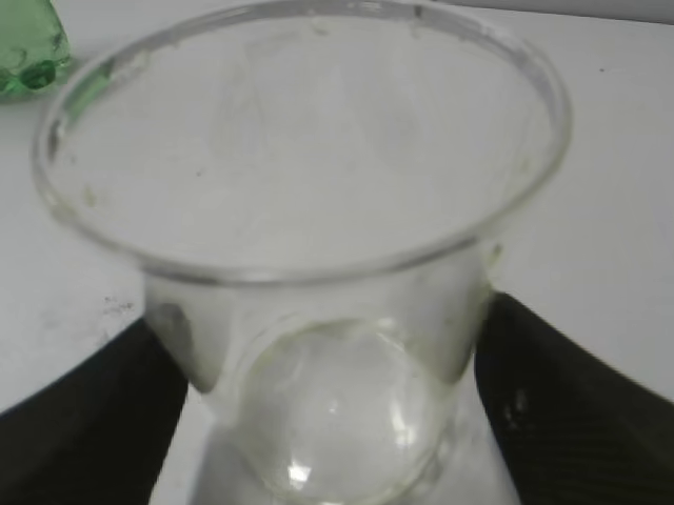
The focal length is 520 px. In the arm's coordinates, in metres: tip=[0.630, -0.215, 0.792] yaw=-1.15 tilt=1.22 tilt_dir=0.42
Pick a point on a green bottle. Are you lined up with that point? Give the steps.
Green bottle: pixel (34, 42)
Going straight down, the gripper lands at: (333, 398)
Error right in the image: about -0.145 m
Error up in the image: about 0.185 m
Image right, in the arm's axes = (cos(yaw), sin(yaw)) = (cos(-1.15), sin(-1.15)) = (0.408, -0.913)
Image up, in the arm's axes = (-sin(yaw), cos(yaw)) = (0.913, 0.408)
Move = error right * image right + error up * image up = -0.145 * (0.408, -0.913) + 0.185 * (0.913, 0.408) = (0.110, 0.208) m
Goal = tip + move = (0.630, -0.215) + (0.110, 0.208) = (0.740, -0.007) m
Distance to move = sqrt(0.110^2 + 0.208^2) = 0.235 m
Lined up (within 0.02 m)? 0.235 >= 0.02, so no
